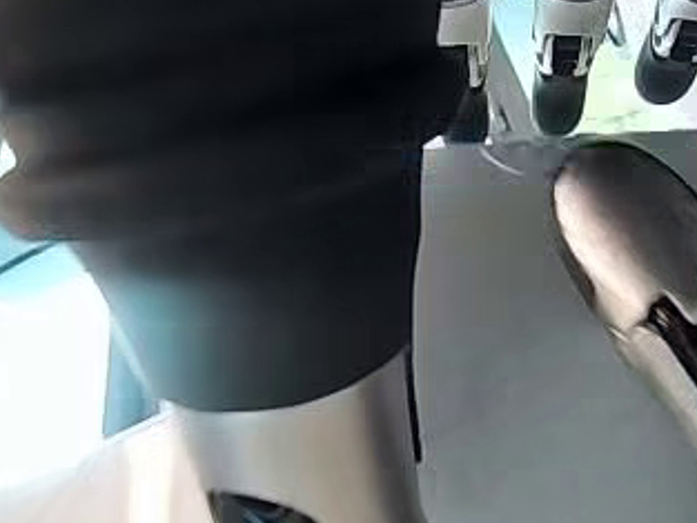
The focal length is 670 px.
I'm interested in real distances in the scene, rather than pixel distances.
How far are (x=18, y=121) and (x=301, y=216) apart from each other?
0.020m

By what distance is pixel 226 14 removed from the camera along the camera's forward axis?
0.148 ft

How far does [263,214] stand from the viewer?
52 mm

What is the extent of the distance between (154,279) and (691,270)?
0.057 meters

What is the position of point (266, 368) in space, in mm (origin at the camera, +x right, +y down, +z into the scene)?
(-7, 9, 59)

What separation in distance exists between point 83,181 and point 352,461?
0.034 m

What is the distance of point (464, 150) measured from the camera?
91 millimetres

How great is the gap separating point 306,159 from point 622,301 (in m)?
0.045

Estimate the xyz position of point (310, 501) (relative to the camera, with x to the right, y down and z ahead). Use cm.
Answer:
(-0.4, 2.3, 6.4)

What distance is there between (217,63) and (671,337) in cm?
5.7

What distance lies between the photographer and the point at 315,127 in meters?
0.051

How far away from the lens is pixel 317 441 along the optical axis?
6.2cm

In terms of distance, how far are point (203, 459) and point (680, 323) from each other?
2.10 inches

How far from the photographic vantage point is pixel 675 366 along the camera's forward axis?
0.245 feet

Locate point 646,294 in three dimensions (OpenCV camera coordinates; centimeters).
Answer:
(3.4, 0.4, 7.4)

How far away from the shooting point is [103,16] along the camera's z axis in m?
0.044

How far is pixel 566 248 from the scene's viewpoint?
82 millimetres

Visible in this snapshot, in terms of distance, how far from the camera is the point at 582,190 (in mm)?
81
